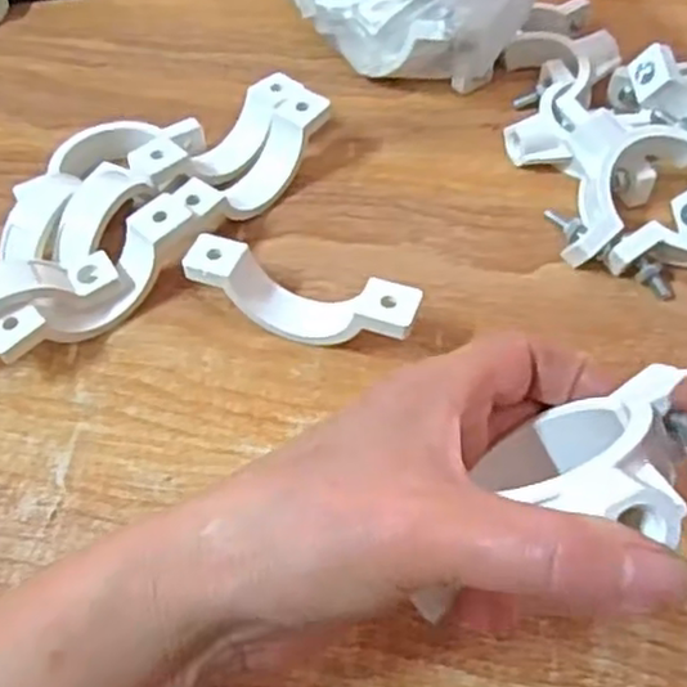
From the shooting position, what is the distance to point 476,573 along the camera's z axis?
6.89 inches

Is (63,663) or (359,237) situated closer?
(63,663)

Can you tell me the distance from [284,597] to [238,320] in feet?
0.545

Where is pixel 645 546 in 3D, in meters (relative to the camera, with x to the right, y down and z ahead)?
(0.059, 0.040, 0.175)

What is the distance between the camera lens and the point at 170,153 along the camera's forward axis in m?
0.360

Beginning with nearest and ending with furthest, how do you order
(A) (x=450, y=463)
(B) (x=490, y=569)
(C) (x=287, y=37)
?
(B) (x=490, y=569) → (A) (x=450, y=463) → (C) (x=287, y=37)

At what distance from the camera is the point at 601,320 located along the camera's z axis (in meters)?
0.337

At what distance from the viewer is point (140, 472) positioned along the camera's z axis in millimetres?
295

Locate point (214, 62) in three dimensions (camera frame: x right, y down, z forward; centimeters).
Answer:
(-7.0, -15.2, 44.7)

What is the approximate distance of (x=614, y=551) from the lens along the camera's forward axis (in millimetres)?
173

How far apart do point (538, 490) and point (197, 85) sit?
31.5cm

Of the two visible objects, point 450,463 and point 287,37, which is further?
point 287,37

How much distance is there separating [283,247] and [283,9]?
0.188 meters

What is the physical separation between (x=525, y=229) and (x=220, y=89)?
0.582 feet

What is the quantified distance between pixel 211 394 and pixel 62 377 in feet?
0.192

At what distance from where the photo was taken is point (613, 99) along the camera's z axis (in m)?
0.416

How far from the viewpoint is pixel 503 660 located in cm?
25.9

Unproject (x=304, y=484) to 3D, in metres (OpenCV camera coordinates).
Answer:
(-0.009, 0.031, 0.190)

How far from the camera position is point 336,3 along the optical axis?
0.423m

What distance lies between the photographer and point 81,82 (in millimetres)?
434

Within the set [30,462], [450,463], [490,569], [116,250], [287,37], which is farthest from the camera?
[287,37]

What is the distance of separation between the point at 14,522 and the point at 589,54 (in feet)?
1.063

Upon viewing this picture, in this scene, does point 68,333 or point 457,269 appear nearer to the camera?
point 68,333
